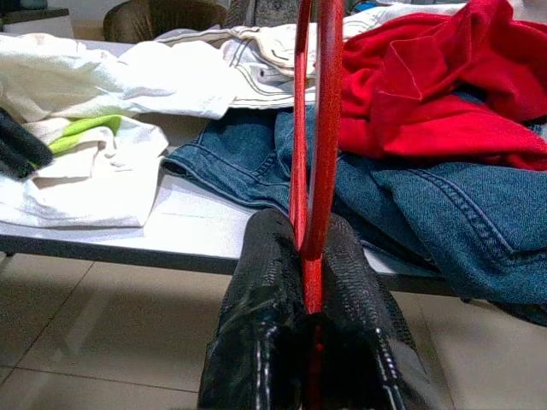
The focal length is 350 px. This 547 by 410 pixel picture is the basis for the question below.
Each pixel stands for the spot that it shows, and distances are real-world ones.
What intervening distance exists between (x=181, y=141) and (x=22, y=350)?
0.918 meters

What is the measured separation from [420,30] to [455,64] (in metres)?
0.059

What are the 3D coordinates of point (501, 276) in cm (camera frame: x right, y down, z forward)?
(12.3, 4.0, 18.0)

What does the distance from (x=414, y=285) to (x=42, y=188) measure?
26.9 cm

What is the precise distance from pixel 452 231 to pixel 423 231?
0.56 inches

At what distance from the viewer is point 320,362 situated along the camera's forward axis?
6.1 cm

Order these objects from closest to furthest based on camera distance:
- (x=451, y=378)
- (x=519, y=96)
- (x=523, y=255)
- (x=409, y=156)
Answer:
(x=523, y=255)
(x=409, y=156)
(x=519, y=96)
(x=451, y=378)

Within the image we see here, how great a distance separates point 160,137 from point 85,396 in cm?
82.3

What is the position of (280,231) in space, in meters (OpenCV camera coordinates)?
(0.002, 0.007, 0.074)

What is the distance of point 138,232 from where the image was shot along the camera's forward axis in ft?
0.780

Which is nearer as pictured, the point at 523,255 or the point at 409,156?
the point at 523,255

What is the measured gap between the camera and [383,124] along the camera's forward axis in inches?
8.37

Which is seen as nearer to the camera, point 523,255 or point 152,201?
point 523,255

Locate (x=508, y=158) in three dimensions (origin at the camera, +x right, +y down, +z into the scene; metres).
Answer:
(0.147, -0.027, 0.209)

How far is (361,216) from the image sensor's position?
235mm

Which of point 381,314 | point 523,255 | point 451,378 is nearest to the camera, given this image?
point 381,314

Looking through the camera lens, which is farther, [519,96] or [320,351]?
[519,96]

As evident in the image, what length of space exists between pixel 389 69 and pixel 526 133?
96 mm

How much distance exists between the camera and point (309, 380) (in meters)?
0.062

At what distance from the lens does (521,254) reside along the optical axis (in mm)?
177

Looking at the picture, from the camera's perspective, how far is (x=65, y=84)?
0.975ft

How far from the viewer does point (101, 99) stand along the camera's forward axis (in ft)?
1.000

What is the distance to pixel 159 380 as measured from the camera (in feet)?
2.844
